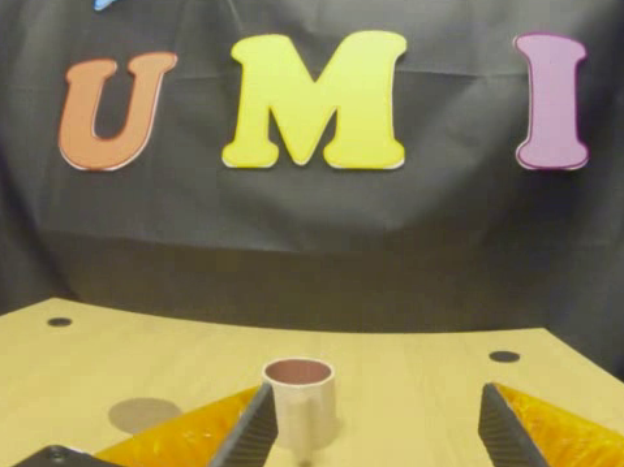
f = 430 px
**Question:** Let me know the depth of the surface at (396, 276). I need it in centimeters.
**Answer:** 77.7 cm

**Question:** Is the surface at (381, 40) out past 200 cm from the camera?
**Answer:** No

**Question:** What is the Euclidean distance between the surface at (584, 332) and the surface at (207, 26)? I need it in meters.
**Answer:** 1.098 m

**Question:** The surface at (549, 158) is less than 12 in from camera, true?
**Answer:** No

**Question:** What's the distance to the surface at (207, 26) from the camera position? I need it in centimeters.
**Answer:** 80.0 cm

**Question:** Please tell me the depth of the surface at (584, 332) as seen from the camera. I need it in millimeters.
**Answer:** 701 mm

